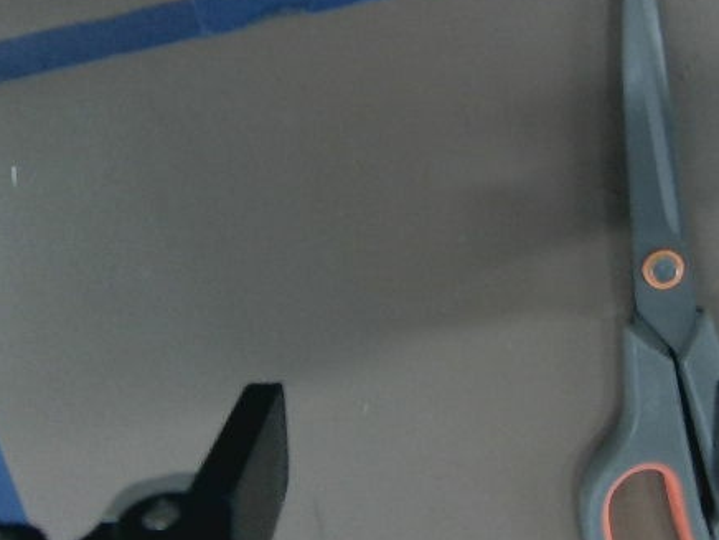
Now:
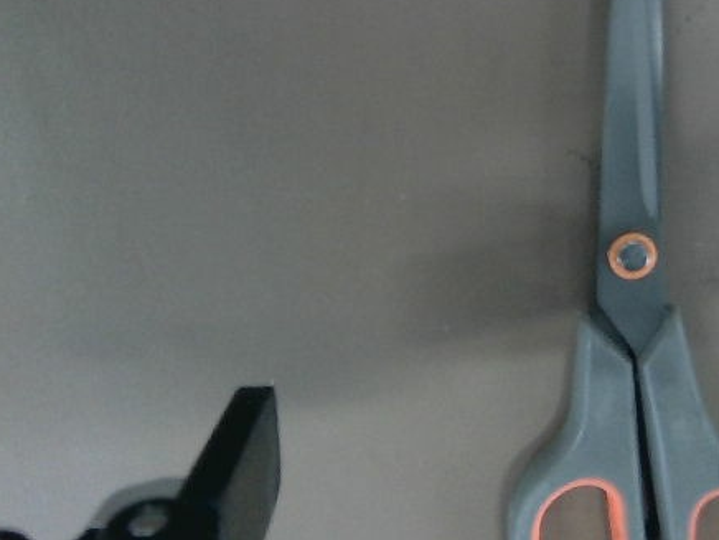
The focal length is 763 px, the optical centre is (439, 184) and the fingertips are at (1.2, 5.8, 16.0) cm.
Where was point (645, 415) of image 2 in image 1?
[689, 404]
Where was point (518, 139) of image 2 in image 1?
[555, 181]
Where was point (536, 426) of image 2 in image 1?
[597, 421]
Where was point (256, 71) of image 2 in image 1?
[330, 148]
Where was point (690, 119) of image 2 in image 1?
[699, 150]
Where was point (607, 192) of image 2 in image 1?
[636, 218]
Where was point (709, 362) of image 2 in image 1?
out of view
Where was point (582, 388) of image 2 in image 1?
[633, 385]
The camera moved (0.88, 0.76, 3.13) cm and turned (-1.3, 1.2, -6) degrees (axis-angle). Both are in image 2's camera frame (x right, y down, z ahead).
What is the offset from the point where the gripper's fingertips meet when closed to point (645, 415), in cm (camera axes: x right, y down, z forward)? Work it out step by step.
Same point in image 1: (689, 404)
Lens distortion: small
With the camera's turn undone = (689, 404) rotated by (1.3, -1.2, 6) degrees = (647, 408)
Disparity in y = 408 − 415 = -7 px, too small to triangulate
Estimated depth ≈ 17.7 cm
Right of the camera = (x − centre x) × depth ÷ focal length = (645 − 439) × 17.7 ÷ 763 = 4.8 cm
Down from the camera = (y − centre y) × depth ÷ focal length = (415 − 184) × 17.7 ÷ 763 = 5.4 cm
From the fingertips = (right, down, depth) − fingertips = (4.8, 5.4, 17.7) − (1.2, 5.8, 16.0) = (3.6, -0.4, 1.7) cm
Between the fingers? no
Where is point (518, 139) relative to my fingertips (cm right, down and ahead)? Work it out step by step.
Same point in image 1: (555, 181)
Lens distortion: small
With the camera's turn undone = (555, 181) rotated by (1.3, -1.2, 6) degrees = (539, 175)
Disparity in y = 175 − 139 = 36 px
Pixels from centre = 175 − 184 = -9 px
Depth = (focal length × move down − pixels from centre × move ahead) ÷ disparity = (763 × 0.76 − (-9) × 3.13) ÷ 36 = (579.88 − (-28.17)) ÷ 36 = 608.05 ÷ 36 = 16.9 cm
Right of the camera = (x − centre x) × depth ÷ focal length = (518 − 439) × 16.9 ÷ 763 = 1.7 cm
Down from the camera = (y − centre y) × depth ÷ focal length = (139 − 184) × 16.9 ÷ 763 = -1.0 cm
From the fingertips = (right, down, depth) − fingertips = (1.7, -1.0, 16.9) − (1.2, 5.8, 16.0) = (0.5, -6.8, 0.9) cm
Between the fingers? no
